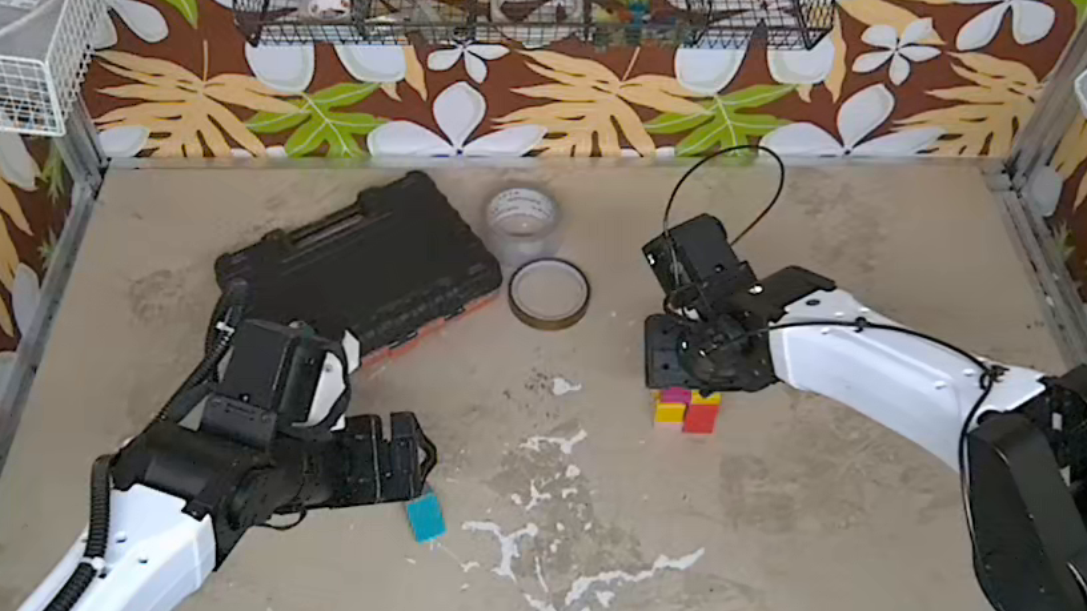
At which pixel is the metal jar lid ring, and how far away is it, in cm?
(541, 285), 110.5 cm
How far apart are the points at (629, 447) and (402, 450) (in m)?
0.328
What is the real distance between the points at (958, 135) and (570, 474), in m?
0.693
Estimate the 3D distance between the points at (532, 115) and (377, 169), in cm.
21.6
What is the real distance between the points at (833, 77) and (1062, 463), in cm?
70.2
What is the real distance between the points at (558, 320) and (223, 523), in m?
0.565
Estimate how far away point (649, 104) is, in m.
1.194
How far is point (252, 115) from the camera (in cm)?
121.7
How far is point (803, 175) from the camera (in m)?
1.228
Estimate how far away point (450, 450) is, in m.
0.977
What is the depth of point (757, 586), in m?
0.896
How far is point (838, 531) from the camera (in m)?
0.929
